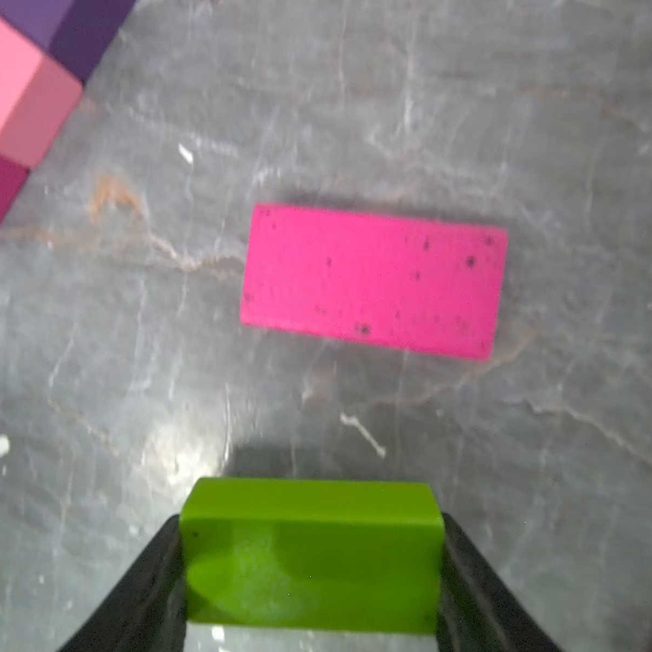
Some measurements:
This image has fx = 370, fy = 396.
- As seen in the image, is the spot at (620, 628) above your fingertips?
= no
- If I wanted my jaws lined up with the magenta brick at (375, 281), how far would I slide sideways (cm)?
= right: 1.5
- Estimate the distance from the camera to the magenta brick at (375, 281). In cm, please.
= 8.7
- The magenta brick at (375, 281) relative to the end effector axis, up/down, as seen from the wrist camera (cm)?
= up: 5.7
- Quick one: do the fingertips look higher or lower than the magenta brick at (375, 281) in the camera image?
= lower
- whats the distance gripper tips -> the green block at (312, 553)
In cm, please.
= 1.2
